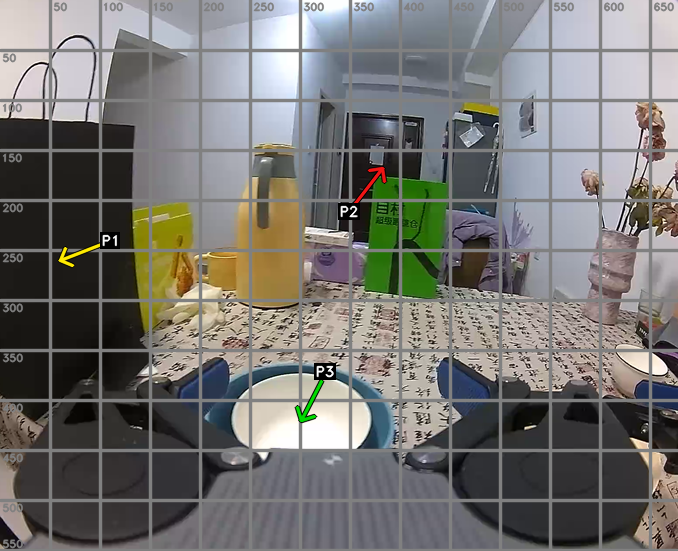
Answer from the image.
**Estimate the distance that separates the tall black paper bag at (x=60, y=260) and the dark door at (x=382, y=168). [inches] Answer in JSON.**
{"answer_in": 201.1}

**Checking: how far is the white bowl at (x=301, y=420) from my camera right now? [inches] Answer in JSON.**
{"answer_in": 11.7}

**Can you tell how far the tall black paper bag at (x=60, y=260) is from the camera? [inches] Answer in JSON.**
{"answer_in": 11.2}

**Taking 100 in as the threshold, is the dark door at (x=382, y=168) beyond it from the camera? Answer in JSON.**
{"answer": true}

